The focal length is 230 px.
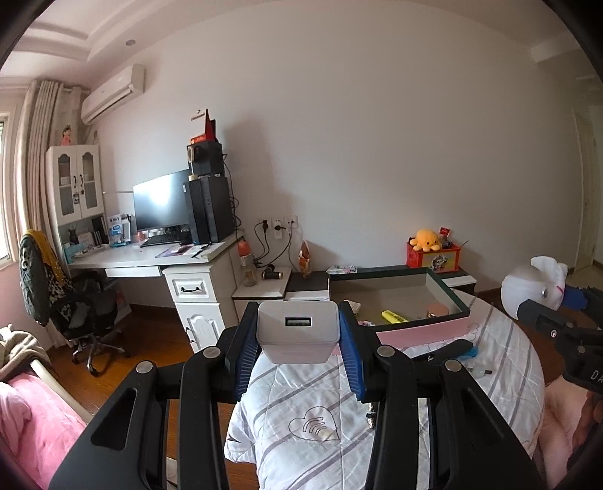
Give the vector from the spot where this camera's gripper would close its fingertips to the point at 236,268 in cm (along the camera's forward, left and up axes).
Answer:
(120.2, 34.4, -8.6)

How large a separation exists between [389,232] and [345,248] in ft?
1.023

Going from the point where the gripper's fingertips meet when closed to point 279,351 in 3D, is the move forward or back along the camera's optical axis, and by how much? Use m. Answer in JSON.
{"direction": "back", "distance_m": 0.024}

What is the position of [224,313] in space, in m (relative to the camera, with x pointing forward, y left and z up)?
(1.157, 0.379, -0.346)

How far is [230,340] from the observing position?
8.5cm

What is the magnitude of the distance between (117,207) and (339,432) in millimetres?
2261

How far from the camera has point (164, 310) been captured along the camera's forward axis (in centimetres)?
185.7

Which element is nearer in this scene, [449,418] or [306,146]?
[449,418]

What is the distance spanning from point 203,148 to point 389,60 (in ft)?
4.504

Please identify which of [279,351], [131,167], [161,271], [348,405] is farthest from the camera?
[131,167]

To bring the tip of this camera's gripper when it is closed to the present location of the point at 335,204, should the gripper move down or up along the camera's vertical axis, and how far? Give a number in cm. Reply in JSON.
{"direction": "up", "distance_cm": 30.8}

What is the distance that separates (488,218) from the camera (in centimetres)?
130.7

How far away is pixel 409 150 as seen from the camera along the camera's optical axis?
4.198 ft

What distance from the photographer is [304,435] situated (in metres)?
0.230

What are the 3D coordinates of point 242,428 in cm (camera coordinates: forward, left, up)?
(29.9, 8.9, -30.7)

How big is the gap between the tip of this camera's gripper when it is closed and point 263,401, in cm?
26.2

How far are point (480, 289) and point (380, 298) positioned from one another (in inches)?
64.45

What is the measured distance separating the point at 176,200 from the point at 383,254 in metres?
1.419

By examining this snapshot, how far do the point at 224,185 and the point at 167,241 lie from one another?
54.7 cm

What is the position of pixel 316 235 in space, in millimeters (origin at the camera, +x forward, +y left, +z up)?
(1496, -131, 84)

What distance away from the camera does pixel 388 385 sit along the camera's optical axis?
6.0 cm

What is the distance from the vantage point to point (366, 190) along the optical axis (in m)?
1.383

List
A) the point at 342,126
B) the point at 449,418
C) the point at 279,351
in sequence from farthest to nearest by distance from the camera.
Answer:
the point at 342,126 > the point at 279,351 > the point at 449,418

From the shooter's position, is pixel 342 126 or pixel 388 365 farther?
pixel 342 126

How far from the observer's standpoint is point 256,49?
1184mm

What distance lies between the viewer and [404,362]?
0.069m

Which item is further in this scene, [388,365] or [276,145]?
[276,145]
